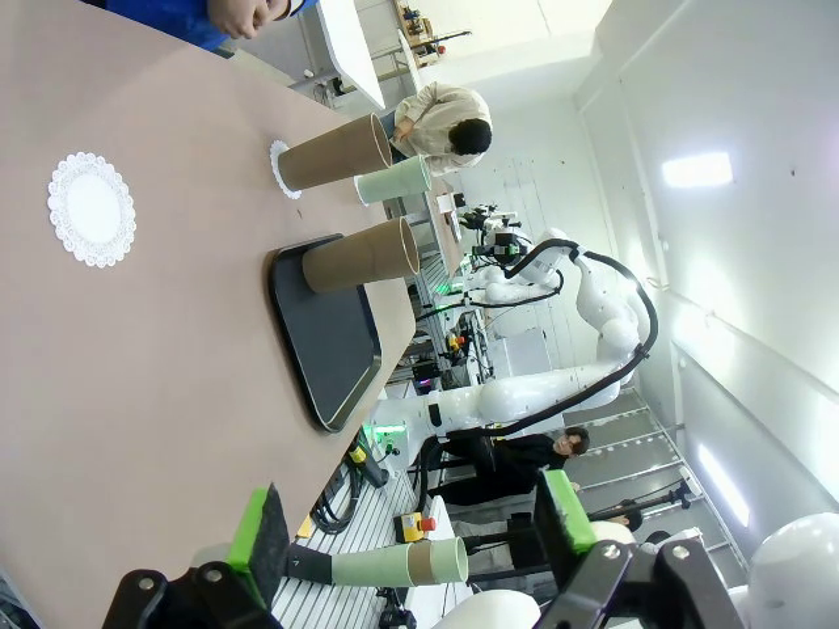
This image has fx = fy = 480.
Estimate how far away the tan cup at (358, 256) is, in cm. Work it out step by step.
Physical size ≈ 7.0 cm
Opposite edges: (354, 233), (364, 282)
Size in pixels = √((364 - 354)² + (282 - 233)²) = 50 px
Depth = focal length · physical size / size in pixels = 480 · 7.0 / 50 = 67.2 cm
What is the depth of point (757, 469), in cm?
281.4
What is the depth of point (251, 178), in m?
0.578
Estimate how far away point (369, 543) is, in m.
1.005
